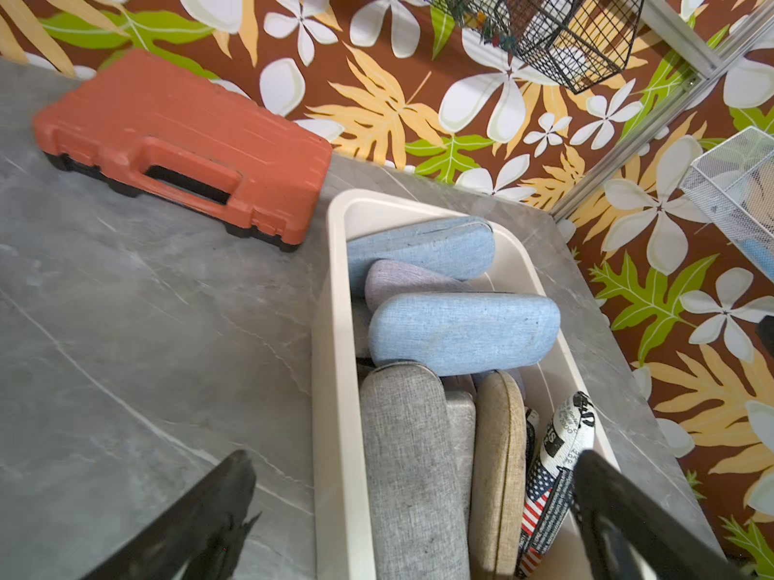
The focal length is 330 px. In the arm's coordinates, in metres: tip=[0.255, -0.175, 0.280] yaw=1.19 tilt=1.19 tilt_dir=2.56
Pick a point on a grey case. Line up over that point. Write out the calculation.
Grey case: at (412, 451)
Where the gripper would land: (272, 532)
Error right in the image ≈ 0.047 m
Error up in the image ≈ 0.030 m
Image right, in the arm's axes = (cos(yaw), sin(yaw)) = (cos(1.19), sin(1.19)) = (0.372, 0.928)
Image up, in the arm's axes = (-sin(yaw), cos(yaw)) = (-0.928, 0.372)
Move = error right * image right + error up * image up = 0.047 * (0.372, 0.928) + 0.030 * (-0.928, 0.372) = (-0.010, 0.055) m
Goal = tip + move = (0.255, -0.175) + (-0.010, 0.055) = (0.245, -0.120) m
Distance to move = sqrt((-0.010)^2 + 0.055^2) = 0.056 m
Lined up to begin with (within 0.02 m)? 0.056 >= 0.02, so no
